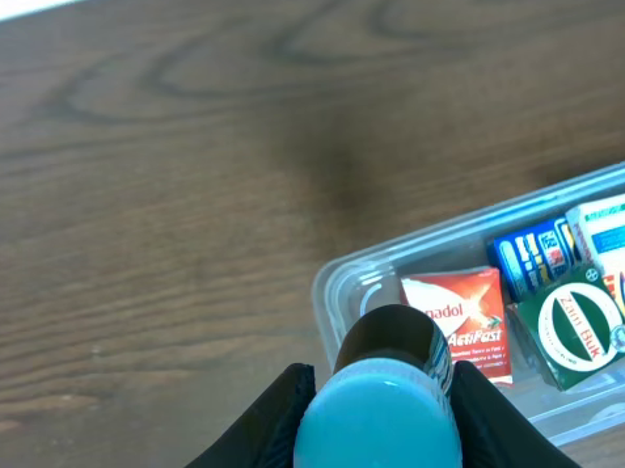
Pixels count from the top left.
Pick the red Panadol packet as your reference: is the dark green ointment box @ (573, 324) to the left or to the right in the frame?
right
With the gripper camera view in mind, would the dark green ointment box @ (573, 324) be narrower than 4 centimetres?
No
